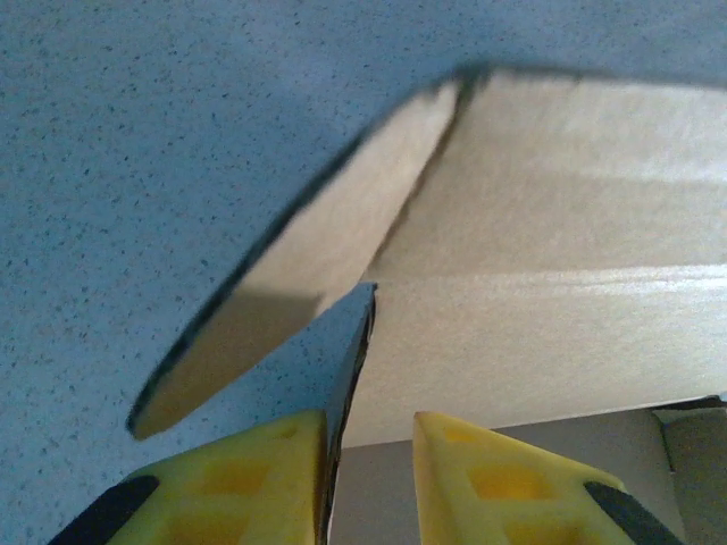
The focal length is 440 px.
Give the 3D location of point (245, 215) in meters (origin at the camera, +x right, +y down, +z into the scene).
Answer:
(-0.077, -0.037, 0.289)

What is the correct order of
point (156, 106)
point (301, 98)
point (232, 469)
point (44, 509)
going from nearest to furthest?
point (232, 469)
point (44, 509)
point (156, 106)
point (301, 98)

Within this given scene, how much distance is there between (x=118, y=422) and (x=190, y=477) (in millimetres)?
217

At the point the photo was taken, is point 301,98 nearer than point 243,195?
No

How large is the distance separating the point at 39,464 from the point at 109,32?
0.27 meters

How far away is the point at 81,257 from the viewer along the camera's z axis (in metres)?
0.26

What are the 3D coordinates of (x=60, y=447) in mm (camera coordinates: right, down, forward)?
(-162, 94, 234)

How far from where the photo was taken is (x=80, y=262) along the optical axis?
0.26m

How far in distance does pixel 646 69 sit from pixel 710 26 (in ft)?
0.38

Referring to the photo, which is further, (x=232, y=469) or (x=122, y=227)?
(x=122, y=227)

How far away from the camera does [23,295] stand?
24.7 centimetres

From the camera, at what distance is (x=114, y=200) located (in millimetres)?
271

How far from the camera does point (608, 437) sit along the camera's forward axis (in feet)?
1.03

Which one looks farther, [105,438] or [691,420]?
[691,420]

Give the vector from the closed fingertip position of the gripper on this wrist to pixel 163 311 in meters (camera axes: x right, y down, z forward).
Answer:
(-0.121, -0.011, 0.169)

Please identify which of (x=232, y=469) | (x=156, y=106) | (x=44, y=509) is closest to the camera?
(x=232, y=469)

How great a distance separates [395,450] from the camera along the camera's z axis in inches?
10.62

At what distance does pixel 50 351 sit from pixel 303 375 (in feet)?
0.47

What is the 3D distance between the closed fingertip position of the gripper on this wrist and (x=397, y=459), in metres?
0.19

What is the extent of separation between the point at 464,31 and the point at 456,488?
39.6cm

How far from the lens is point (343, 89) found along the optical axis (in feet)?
1.08

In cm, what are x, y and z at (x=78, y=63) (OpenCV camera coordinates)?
(-18.6, -13.7, 28.6)

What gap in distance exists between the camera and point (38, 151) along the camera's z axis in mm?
267

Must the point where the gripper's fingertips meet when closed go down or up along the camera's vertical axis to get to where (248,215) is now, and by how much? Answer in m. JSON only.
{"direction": "up", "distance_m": 0.071}

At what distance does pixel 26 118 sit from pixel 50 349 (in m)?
0.14

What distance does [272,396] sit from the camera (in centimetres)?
26.5

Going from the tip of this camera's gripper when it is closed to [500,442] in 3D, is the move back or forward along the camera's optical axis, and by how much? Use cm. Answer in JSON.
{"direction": "back", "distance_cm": 1.9}
